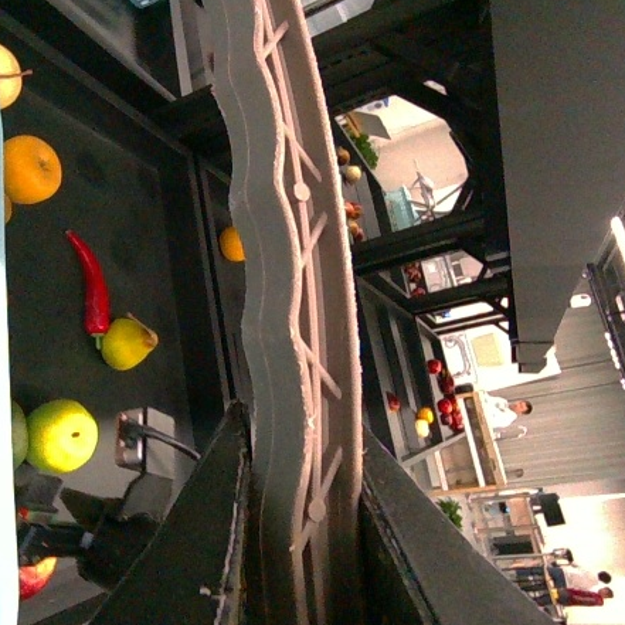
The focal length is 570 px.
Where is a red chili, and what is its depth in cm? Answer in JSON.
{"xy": [89, 285], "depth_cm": 75.9}
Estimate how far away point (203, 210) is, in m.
0.996
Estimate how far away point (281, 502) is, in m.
0.072
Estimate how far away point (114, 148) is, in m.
0.922
